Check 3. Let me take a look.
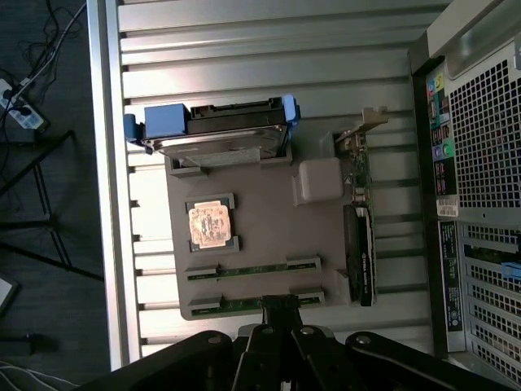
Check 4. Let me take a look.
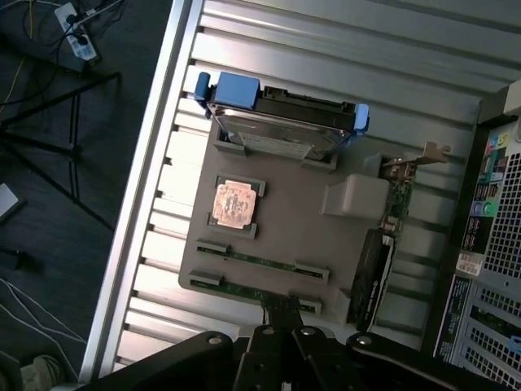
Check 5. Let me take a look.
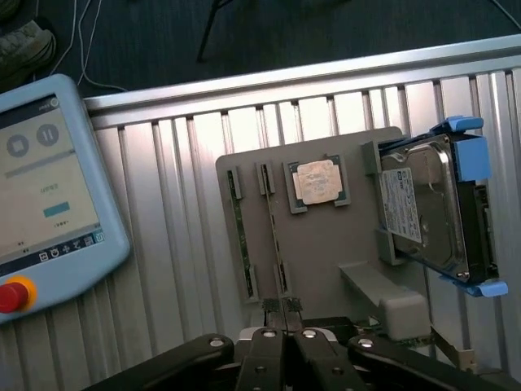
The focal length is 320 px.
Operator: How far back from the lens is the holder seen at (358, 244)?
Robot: The distance between the lens and the holder seen at (358, 244) is 0.353m.
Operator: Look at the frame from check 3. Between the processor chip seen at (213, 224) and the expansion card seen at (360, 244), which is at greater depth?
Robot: Given the processor chip seen at (213, 224) and the expansion card seen at (360, 244), the farther one from the lens is the processor chip.
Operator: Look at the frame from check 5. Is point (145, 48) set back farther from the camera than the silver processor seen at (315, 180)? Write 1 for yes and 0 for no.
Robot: 1
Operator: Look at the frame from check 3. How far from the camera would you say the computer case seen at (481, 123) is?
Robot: The computer case seen at (481, 123) appears at a camera distance of 0.268m.
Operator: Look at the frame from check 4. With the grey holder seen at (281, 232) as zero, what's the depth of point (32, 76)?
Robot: The additional distance from the camera to point (32, 76), beyond the grey holder seen at (281, 232), is 0.864m.
